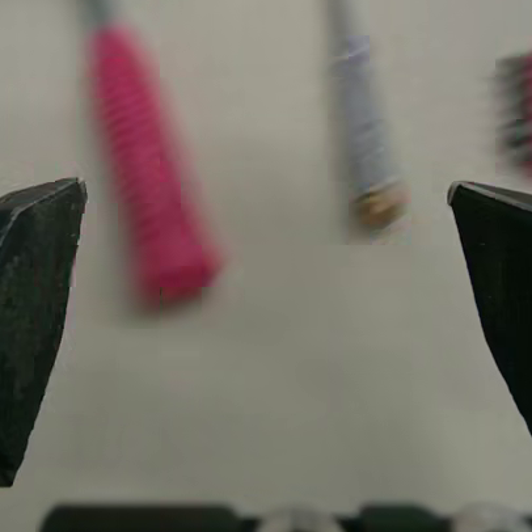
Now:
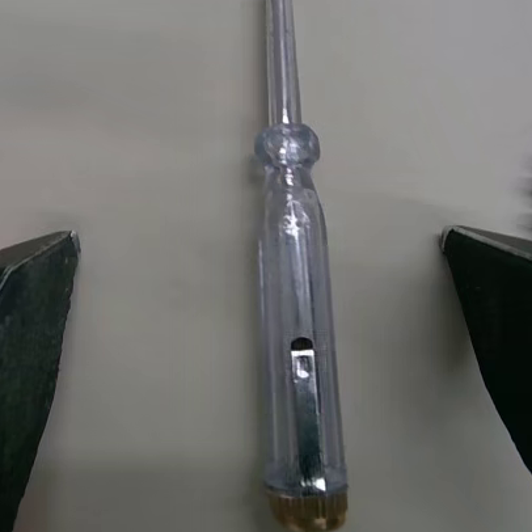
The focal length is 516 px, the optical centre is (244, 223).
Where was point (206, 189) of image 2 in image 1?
[306, 141]
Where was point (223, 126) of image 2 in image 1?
[312, 110]
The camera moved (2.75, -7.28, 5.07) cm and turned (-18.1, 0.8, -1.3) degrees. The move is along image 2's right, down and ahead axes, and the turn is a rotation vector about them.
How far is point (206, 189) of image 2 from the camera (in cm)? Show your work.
In image 1: (306, 141)
Lens distortion: small
With the camera's turn undone = (306, 141) rotated by (18.1, -0.8, 1.3) degrees = (309, -39)
Shift in y = -39 - 189 = -228 px
Pixels from centre = -39 - 223 = -262 px
Depth = (focal length · move down - pixels from centre · move ahead) / shift = (516 · (-7.28) - (-262) · 5.07) / (-228) = (-3756.48 - (-1328.34)) / (-228) = -2428.14 / (-228) = 10.6 cm
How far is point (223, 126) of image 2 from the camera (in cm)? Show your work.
In image 1: (312, 110)
Lens distortion: small
With the camera's turn undone = (312, 110) rotated by (18.1, -0.8, 1.3) degrees = (318, -78)
Shift in y = -78 - 126 = -204 px
Pixels from centre = -78 - 223 = -301 px
Depth = (focal length · move down - pixels from centre · move ahead) / shift = (516 · (-7.28) - (-301) · 5.07) / (-204) = (-3756.48 - (-1526.07)) / (-204) = -2230.41 / (-204) = 10.9 cm
